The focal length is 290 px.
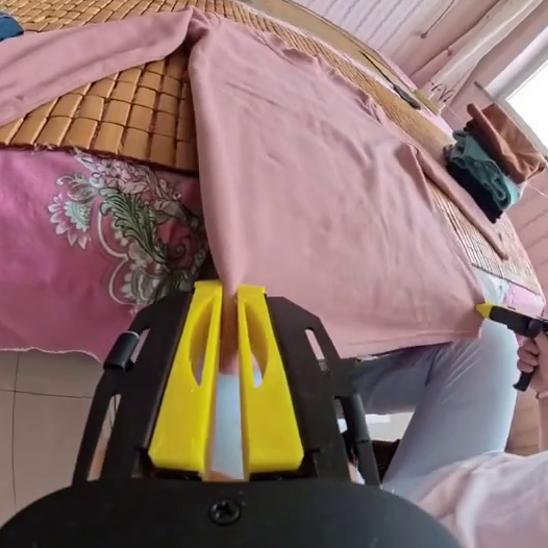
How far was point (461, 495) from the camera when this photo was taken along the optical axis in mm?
344

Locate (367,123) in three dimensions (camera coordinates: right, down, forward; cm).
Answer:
(20.5, -31.9, 56.7)

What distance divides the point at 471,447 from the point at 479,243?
0.496 meters

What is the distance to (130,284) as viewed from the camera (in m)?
0.226

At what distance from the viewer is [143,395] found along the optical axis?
69 mm

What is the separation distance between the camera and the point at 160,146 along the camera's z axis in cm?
26.2

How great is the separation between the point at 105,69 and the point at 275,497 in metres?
0.410

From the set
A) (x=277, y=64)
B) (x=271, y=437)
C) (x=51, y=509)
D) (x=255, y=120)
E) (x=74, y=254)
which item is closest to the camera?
(x=51, y=509)

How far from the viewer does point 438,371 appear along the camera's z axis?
0.555 metres

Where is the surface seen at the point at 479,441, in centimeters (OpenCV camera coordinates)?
(37.8, 29.0, 40.3)

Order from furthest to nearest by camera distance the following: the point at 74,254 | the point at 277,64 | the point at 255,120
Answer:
the point at 277,64
the point at 255,120
the point at 74,254

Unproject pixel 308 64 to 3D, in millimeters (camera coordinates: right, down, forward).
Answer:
(94, -488, 585)

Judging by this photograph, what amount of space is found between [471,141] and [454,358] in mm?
734

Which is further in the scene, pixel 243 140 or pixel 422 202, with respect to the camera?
pixel 422 202

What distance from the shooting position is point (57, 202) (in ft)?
0.621

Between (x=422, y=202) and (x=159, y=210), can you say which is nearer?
(x=159, y=210)

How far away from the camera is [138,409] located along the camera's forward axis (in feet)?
0.213

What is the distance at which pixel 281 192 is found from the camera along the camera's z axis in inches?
12.25

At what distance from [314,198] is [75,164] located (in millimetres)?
254

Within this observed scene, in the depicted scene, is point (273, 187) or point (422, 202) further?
point (422, 202)

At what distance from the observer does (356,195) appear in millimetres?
390

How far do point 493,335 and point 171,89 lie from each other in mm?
729

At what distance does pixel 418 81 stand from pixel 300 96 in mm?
2414
